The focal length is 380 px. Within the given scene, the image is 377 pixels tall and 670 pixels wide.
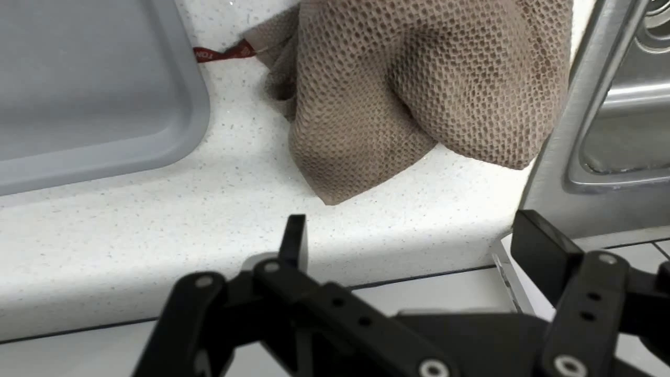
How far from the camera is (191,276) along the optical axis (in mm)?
109

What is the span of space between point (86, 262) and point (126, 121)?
0.172 m

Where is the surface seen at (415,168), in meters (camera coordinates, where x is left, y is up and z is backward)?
(-0.072, 0.015, -0.353)

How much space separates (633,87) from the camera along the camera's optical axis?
0.477m

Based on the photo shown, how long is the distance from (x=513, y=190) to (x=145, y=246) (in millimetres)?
370

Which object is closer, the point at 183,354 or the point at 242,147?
the point at 183,354

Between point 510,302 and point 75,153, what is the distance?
458 millimetres

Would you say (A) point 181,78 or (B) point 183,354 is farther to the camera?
(A) point 181,78

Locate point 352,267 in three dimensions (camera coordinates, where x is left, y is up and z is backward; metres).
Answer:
(-0.016, -0.095, -0.435)

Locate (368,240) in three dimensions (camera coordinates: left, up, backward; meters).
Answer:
(-0.032, -0.061, -0.410)

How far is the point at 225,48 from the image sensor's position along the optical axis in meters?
0.257

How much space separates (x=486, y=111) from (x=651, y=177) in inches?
11.86

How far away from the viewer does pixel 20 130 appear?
0.267 m

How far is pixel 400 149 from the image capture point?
0.983 feet

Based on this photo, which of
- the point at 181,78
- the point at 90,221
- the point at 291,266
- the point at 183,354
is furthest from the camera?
the point at 90,221

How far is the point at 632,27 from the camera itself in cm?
30.0

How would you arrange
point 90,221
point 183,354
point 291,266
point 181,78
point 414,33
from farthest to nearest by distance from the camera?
1. point 90,221
2. point 181,78
3. point 414,33
4. point 291,266
5. point 183,354

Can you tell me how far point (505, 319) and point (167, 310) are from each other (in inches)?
3.21

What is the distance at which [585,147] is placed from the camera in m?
0.411

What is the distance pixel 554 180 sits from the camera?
398mm

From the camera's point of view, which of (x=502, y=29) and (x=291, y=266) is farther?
(x=502, y=29)

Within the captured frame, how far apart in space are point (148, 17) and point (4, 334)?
0.399 m

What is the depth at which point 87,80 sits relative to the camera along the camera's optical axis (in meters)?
0.253
